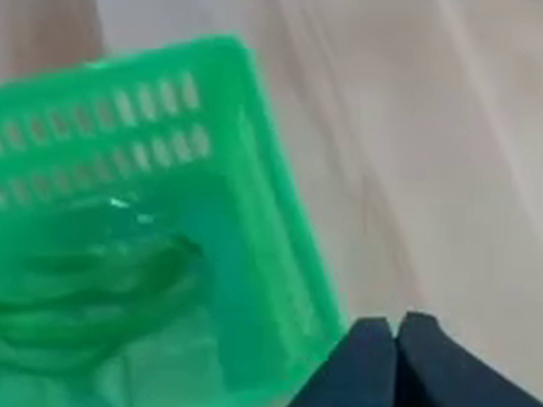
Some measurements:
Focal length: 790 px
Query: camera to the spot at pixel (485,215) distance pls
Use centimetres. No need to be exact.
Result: Approximately 28 centimetres
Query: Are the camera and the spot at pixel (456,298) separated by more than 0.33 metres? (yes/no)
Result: No
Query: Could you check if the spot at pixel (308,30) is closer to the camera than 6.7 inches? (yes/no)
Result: No
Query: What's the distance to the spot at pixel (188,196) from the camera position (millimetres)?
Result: Approximately 281 millimetres
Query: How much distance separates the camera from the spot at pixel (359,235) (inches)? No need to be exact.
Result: Approximately 11 inches
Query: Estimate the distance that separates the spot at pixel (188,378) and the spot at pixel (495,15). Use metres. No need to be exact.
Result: Approximately 0.19 metres
